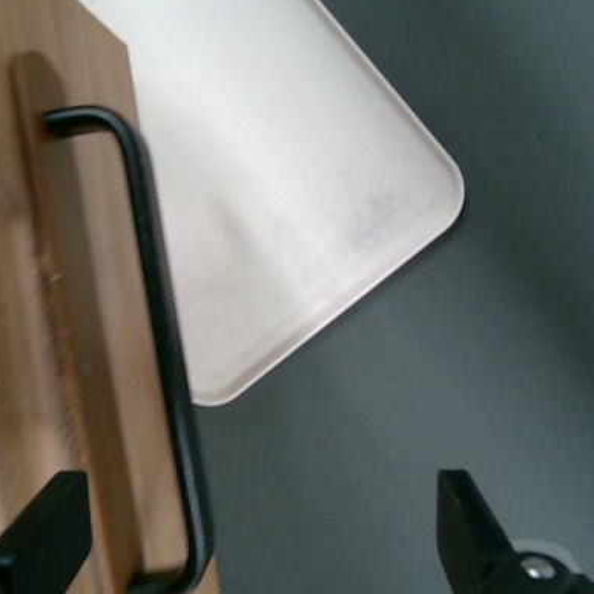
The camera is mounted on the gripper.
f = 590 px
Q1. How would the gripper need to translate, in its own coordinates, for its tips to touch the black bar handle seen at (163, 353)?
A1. left 32 millimeters; up 25 millimeters; forward 35 millimeters

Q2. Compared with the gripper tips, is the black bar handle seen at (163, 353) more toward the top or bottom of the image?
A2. top

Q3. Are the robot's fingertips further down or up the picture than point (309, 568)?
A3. up

